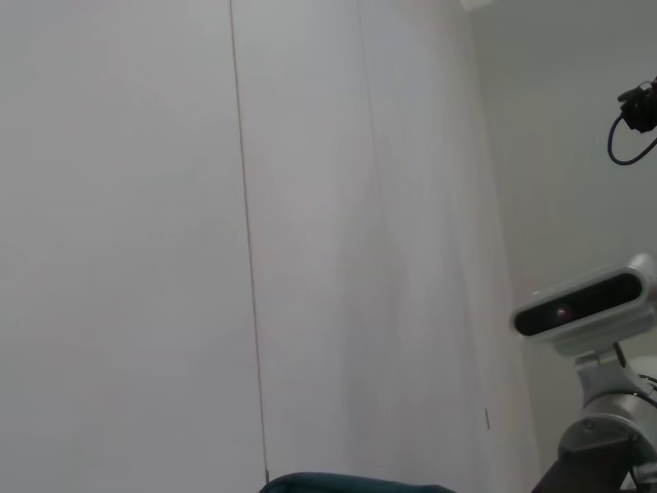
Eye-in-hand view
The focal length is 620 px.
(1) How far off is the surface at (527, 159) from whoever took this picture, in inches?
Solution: 66.6 inches
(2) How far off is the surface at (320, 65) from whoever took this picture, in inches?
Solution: 37.2 inches
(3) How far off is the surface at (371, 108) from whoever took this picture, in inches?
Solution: 42.3 inches
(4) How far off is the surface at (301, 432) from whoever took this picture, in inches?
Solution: 28.5 inches
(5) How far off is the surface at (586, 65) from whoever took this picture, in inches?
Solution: 64.5 inches
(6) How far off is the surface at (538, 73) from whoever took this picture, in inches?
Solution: 67.1 inches
